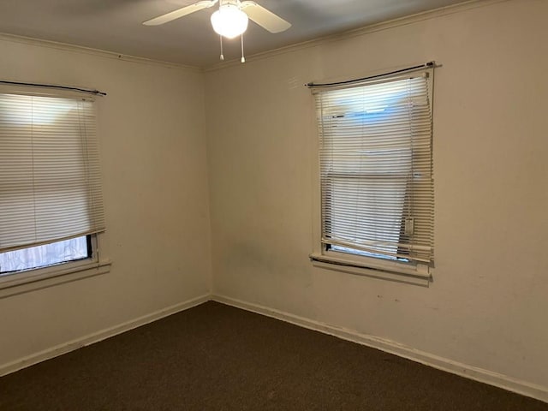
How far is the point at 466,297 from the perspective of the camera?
2684 millimetres

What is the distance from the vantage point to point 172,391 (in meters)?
2.64

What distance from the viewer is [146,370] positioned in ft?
9.55

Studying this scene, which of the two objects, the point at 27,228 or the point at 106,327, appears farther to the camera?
the point at 106,327

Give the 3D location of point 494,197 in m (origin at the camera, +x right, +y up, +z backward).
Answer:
(1.36, 0.05, -2.51)

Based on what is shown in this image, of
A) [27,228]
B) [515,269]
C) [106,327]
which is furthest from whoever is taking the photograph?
[106,327]

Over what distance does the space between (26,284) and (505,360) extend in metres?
3.33

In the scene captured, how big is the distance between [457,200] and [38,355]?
3.20 m

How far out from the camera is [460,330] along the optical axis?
2730mm

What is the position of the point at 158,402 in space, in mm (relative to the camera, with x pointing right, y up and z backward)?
(-715, -1225, -2525)

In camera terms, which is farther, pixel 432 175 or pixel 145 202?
pixel 145 202

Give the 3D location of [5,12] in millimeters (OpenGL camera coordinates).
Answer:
(-1578, 1135, -2391)

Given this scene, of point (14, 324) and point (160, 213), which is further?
point (160, 213)

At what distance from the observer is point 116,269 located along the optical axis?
11.5 ft

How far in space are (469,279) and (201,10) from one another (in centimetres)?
239

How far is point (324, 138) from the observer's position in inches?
126

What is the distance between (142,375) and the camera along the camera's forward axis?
284 cm

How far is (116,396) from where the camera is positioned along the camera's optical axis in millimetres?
2609

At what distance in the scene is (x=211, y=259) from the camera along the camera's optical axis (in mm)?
4281

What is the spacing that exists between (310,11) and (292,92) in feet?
3.02

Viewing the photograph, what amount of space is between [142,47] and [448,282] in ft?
9.47

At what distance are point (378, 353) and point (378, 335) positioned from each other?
0.14m

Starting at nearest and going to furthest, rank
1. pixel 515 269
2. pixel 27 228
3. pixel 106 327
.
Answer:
pixel 515 269
pixel 27 228
pixel 106 327
